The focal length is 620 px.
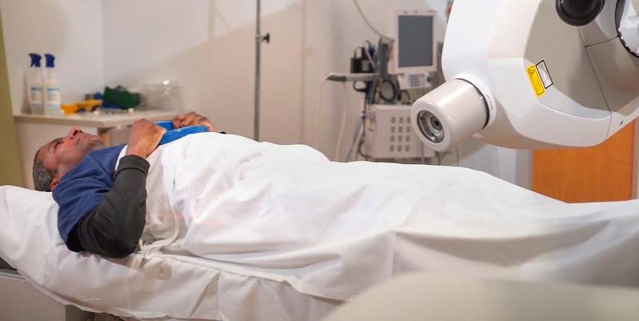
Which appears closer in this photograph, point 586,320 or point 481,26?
point 586,320

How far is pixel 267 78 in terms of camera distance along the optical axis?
114 inches

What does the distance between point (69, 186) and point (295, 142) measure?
1491 millimetres

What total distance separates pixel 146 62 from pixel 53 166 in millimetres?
1139

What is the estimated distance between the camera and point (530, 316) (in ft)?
1.37

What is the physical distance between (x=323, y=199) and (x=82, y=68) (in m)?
1.87

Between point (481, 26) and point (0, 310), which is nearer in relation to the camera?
point (481, 26)

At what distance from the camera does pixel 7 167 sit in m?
2.19

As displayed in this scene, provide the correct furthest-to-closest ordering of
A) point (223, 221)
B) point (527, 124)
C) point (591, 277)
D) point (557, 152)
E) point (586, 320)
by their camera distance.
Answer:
1. point (557, 152)
2. point (223, 221)
3. point (591, 277)
4. point (527, 124)
5. point (586, 320)

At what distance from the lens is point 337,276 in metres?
1.15

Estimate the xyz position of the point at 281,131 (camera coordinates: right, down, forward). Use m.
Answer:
(-0.17, -0.13, 2.82)

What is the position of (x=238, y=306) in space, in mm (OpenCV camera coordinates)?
(-161, 292, 1242)

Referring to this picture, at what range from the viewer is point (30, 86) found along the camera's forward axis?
2459mm

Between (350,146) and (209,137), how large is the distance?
1444 millimetres

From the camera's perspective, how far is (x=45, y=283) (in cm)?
136

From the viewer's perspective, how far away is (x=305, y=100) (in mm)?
2914

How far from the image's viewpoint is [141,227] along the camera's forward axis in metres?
1.34

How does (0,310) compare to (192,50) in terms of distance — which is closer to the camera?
(0,310)

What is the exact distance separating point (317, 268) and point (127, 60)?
1856 millimetres

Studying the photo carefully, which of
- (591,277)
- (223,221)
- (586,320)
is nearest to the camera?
(586,320)

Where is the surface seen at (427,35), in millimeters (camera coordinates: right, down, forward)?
(458, -530, 2646)

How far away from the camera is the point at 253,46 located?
2.83 m

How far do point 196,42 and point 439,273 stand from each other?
2444mm
